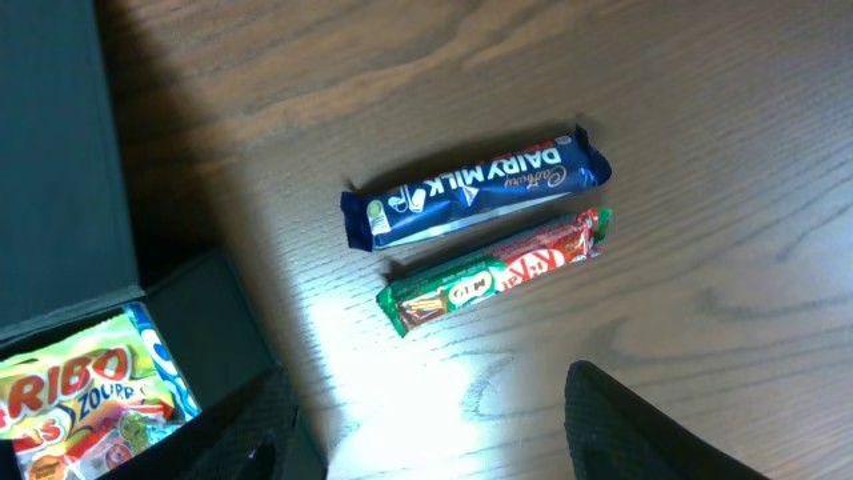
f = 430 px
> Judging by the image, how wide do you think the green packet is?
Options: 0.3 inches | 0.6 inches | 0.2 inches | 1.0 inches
1.0 inches
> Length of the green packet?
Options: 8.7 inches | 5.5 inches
5.5 inches
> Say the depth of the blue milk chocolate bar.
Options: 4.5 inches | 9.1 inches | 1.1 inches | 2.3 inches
9.1 inches
